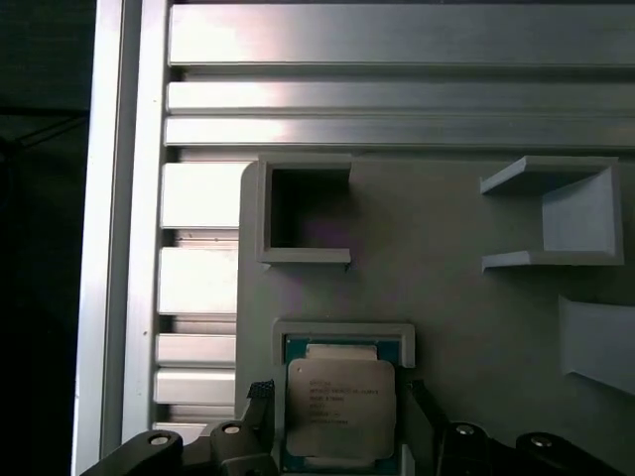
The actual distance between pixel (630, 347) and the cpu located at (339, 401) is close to 10.4 centimeters.
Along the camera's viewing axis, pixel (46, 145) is 106.4 centimeters out.
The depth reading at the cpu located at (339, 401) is 15.4 centimeters.
